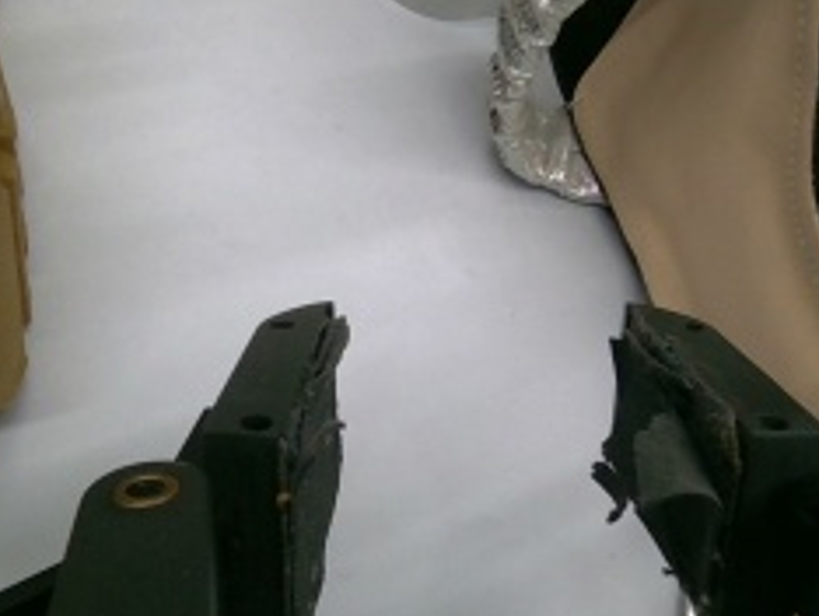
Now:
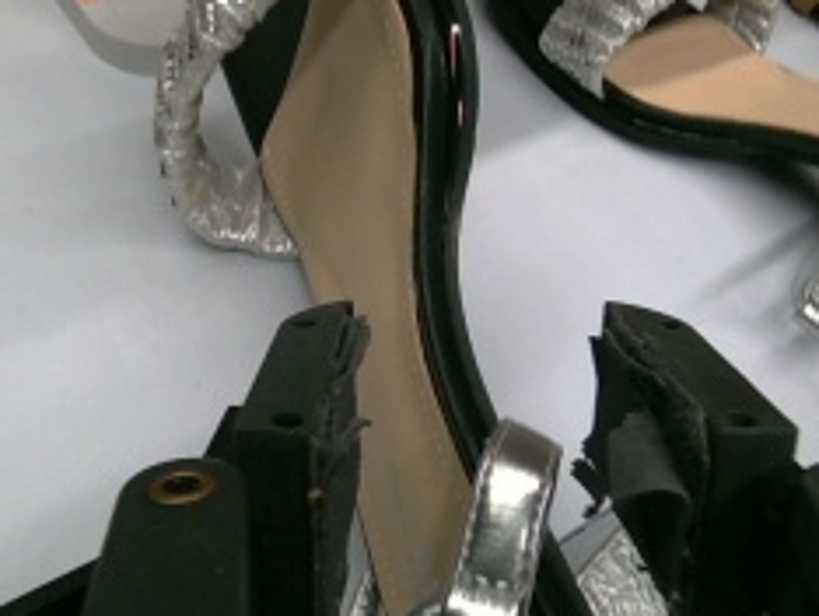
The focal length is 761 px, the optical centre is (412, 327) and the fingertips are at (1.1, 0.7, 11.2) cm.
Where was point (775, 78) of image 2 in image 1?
out of view
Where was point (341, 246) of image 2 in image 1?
[676, 185]
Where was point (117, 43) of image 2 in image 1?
out of view
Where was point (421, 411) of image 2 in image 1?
out of view
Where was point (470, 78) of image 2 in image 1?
out of view
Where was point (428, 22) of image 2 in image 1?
out of view
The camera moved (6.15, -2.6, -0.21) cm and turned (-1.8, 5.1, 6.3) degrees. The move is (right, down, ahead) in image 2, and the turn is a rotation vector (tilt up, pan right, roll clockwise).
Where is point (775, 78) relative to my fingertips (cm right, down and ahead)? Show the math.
Match in image 1: out of view, so can't triangulate
Depth ≈ 29.5 cm
Right of the camera = (x - centre x) * depth / focal length = (775 - 412) * 29.5 / 761 = 14.1 cm
Down from the camera = (y - centre y) * depth / focal length = (78 - 327) * 29.5 / 761 = -9.7 cm
Offset = (right, down, depth) - fingertips = (14.1, -9.7, 29.5) - (1.1, 0.7, 11.2) = (13.0, -10.4, 18.3) cm
If I closed now, would that point be between the fingertips? no
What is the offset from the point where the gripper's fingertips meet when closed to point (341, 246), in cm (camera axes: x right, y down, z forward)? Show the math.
Match in image 1: (676, 185)
Lens distortion: small
Without the rotation = (676, 185) rotated by (1.8, -5.1, -6.3) degrees = (586, 140)
Disparity in x = 586 - 341 = 245 px
Pixels from centre = 586 - 412 = 174 px
Depth = (focal length * move right - pixels from centre * move ahead) / disparity = (761 * 6.15 - 174 * (-0.21)) / 245 = (4680.15 - (-36.54)) / 245 = 4716.69 / 245 = 19.3 cm
Right of the camera = (x - centre x) * depth / focal length = (341 - 412) * 19.3 / 761 = -1.8 cm
Down from the camera = (y - centre y) * depth / focal length = (246 - 327) * 19.3 / 761 = -2.1 cm
Offset = (right, down, depth) - fingertips = (-1.8, -2.1, 19.3) - (1.1, 0.7, 11.2) = (-2.9, -2.8, 8.1) cm
If I closed now, would that point be between the fingertips? no
